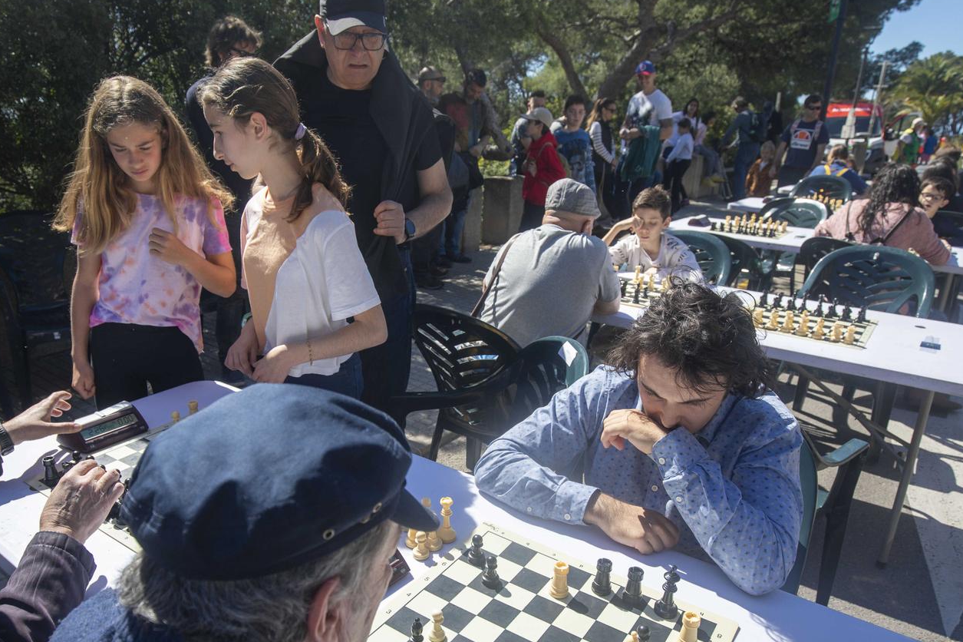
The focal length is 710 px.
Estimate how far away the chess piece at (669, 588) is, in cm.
160.8
